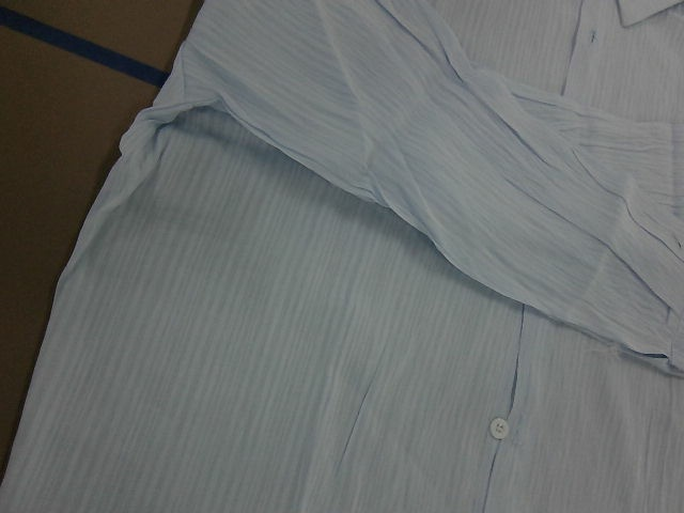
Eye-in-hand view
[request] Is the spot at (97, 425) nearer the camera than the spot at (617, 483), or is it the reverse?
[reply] spot at (97, 425)
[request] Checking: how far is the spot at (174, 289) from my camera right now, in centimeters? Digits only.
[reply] 26.2
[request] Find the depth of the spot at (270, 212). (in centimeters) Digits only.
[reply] 28.5
